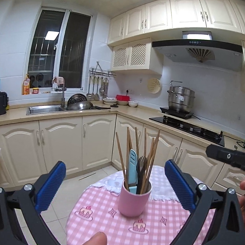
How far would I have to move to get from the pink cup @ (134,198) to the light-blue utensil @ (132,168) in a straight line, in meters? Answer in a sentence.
The straight-line distance between the pink cup @ (134,198) and the light-blue utensil @ (132,168) is 0.084 m.
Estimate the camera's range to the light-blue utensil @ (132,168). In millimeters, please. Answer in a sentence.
The light-blue utensil @ (132,168) is at a depth of 313 mm.
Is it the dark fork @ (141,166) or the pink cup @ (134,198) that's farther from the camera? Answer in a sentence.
Of the two, the dark fork @ (141,166) and the pink cup @ (134,198), the farther is the dark fork.
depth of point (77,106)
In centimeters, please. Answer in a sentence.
Seen from the camera, point (77,106) lies at a depth of 124.7 cm.
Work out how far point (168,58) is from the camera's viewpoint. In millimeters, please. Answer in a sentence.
In this image, the depth of point (168,58) is roughly 1408 mm.
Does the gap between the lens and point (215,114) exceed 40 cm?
yes
